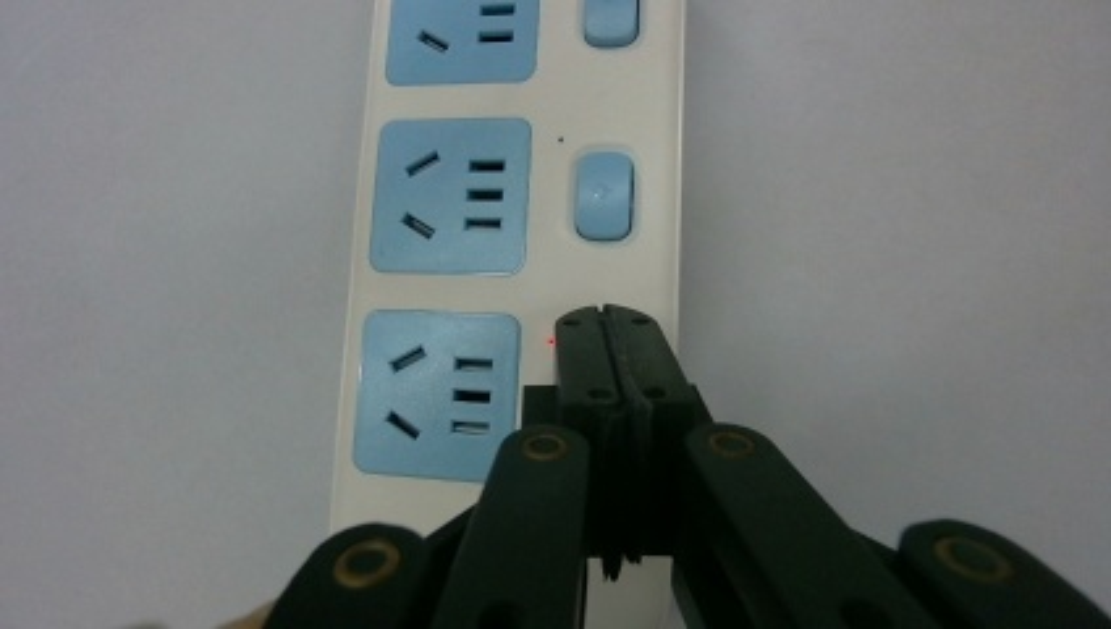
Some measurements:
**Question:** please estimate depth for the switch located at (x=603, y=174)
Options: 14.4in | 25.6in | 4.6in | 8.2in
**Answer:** 4.6in

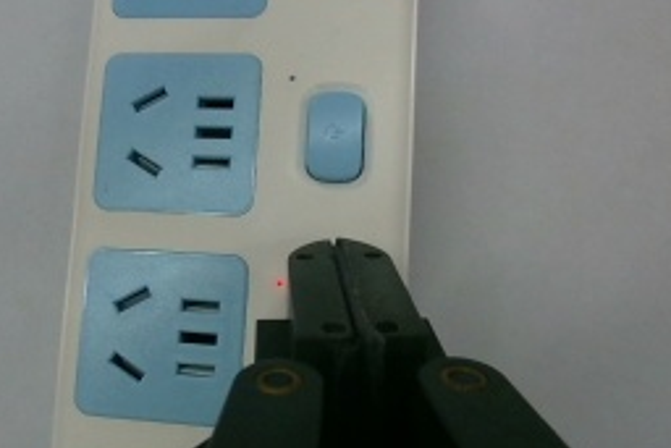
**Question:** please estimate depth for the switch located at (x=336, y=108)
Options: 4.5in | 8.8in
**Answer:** 4.5in

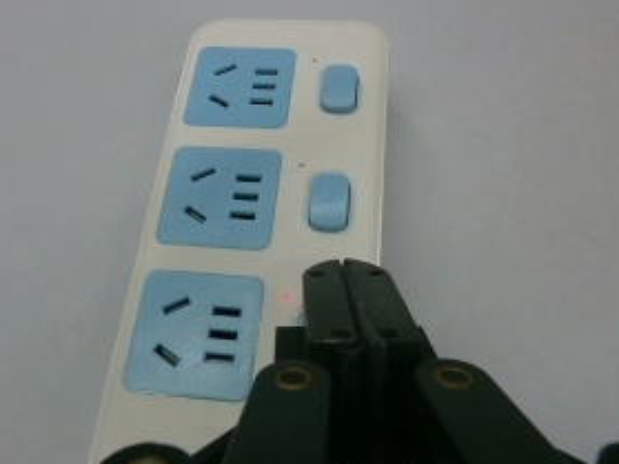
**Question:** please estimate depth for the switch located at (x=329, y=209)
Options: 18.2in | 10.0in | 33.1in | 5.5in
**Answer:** 5.5in

